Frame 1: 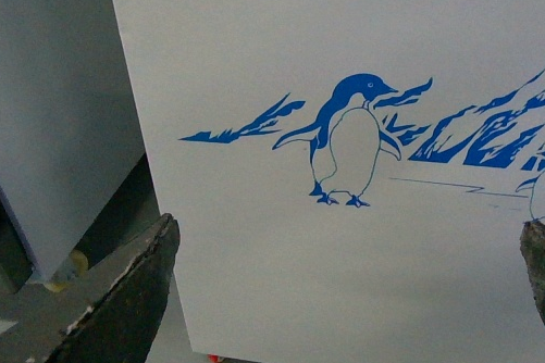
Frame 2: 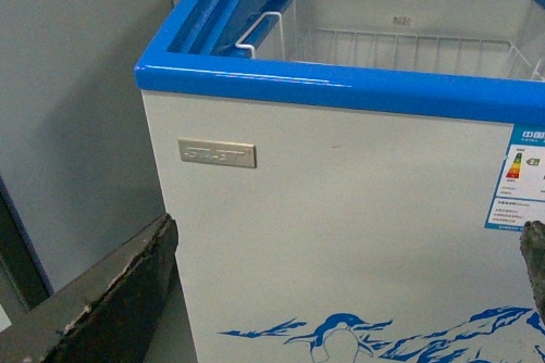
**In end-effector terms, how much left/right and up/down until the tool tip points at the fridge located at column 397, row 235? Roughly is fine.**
Right by 7 cm / down by 21 cm.

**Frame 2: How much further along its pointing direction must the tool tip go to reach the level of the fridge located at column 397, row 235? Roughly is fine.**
23 cm.

